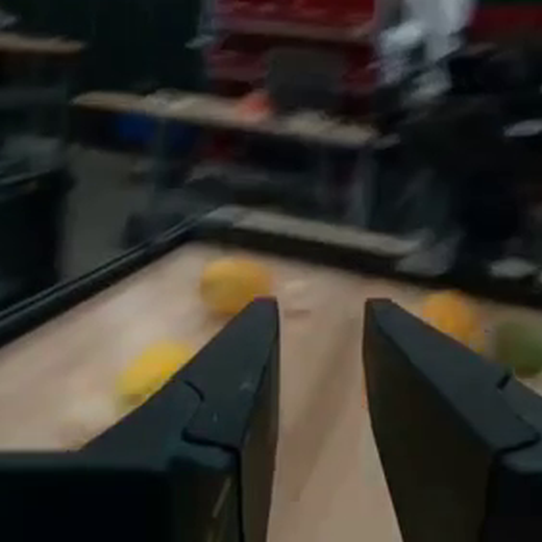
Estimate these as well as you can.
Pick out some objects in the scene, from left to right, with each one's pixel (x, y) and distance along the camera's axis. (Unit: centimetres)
blue storage bin: [133, 129]; 435.9 cm
wooden workbench: [191, 108]; 329.6 cm
yellow lemon: [227, 287]; 59.9 cm

